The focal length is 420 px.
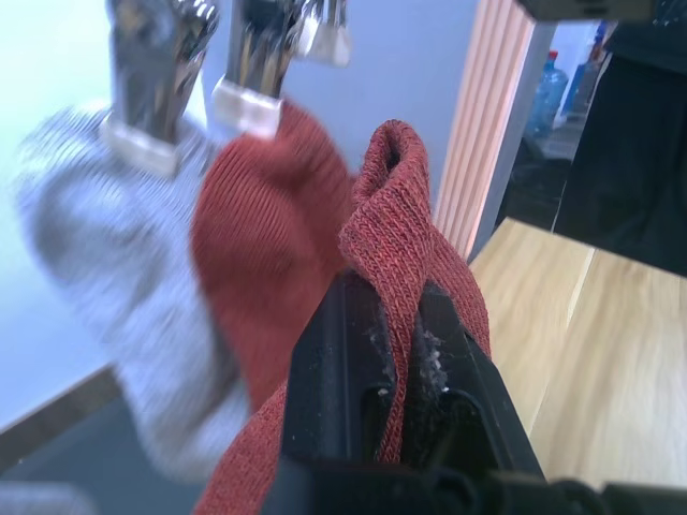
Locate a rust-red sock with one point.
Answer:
(263, 225)

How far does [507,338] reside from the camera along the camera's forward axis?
0.371 m

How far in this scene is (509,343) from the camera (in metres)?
0.366

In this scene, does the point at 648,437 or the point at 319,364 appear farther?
the point at 648,437

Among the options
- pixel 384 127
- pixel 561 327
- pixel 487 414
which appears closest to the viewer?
pixel 487 414

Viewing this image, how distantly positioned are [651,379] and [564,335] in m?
0.068

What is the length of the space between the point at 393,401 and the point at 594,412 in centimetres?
30.8

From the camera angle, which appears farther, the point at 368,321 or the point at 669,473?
the point at 669,473

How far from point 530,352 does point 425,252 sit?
12.78 inches

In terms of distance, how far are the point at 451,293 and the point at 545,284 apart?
0.371 m

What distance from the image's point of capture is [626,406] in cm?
30.5

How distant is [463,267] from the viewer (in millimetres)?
106

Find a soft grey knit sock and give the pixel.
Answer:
[117, 236]

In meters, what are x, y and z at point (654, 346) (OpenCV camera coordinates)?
(0.255, 0.072, 0.345)

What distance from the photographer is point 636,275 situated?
41.4 cm

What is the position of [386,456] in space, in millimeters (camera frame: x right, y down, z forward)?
(6, 29, 63)

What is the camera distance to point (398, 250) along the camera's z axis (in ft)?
0.239

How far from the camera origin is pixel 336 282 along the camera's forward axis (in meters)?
0.075

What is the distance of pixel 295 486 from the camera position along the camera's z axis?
0.164 ft
